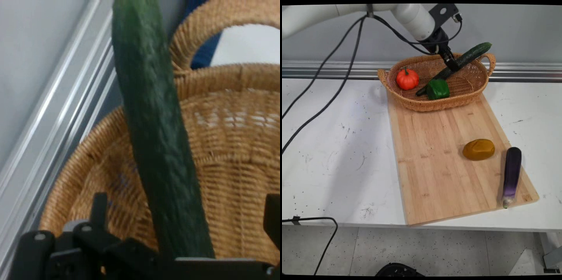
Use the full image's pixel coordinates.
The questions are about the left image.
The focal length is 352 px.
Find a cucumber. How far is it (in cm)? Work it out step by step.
Location: (164, 146)
Edges: (130, 136), (183, 124)
Size in the image = √((183 − 130)² + (136 − 124)²) = 54 px
Actual size ≈ 3.3 cm
Depth = focal length × actual size ÷ size in the image = 352 × 3.3 ÷ 54 = 21.5 cm
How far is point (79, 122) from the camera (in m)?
0.400
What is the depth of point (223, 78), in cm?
26.3
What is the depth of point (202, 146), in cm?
29.9
